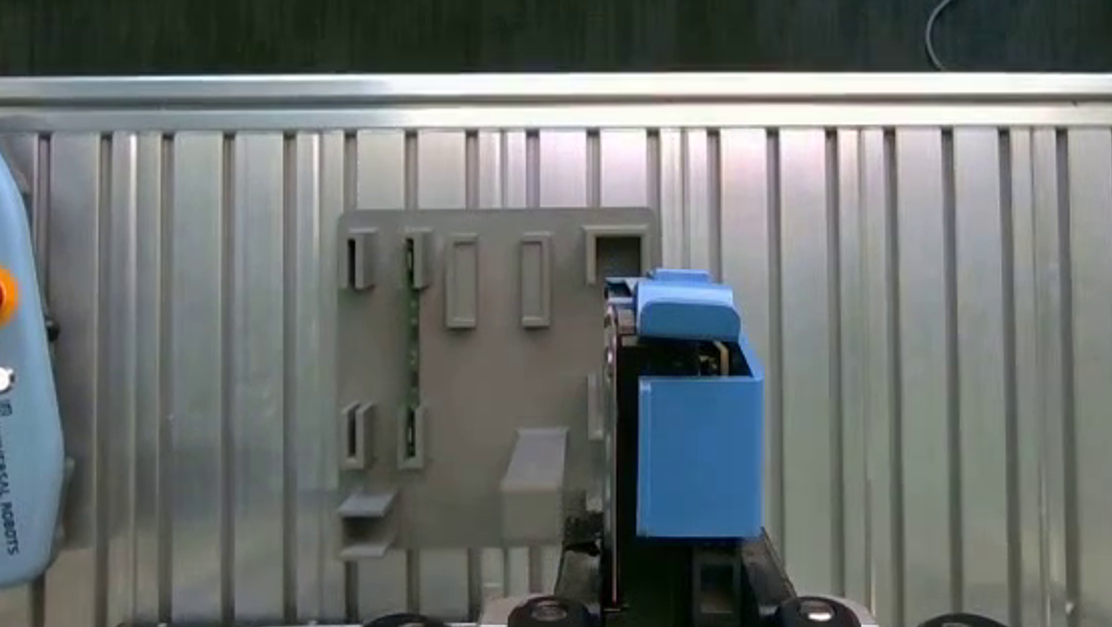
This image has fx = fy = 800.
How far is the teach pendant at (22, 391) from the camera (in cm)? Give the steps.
Actual size ~ 22.8 cm
Opposite edges: (22, 197), (22, 583)
Size in pixels = 583 - 197 = 386 px
Depth = focal length * actual size / size in pixels = 800 * 22.8 / 386 = 47.3 cm
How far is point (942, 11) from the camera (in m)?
1.379
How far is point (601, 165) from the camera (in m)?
0.525
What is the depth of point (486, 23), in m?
1.339
